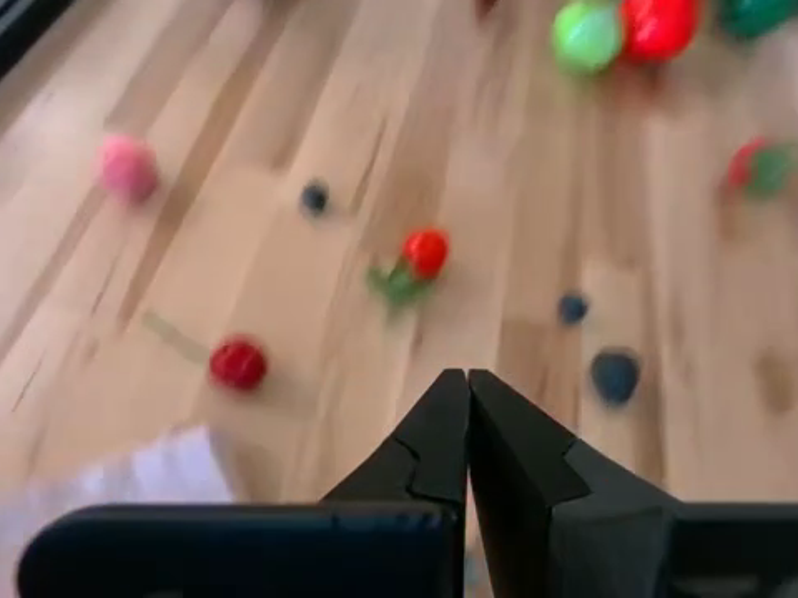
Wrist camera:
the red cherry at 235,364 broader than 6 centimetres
nope

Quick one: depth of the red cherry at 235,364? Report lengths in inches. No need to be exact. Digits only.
9

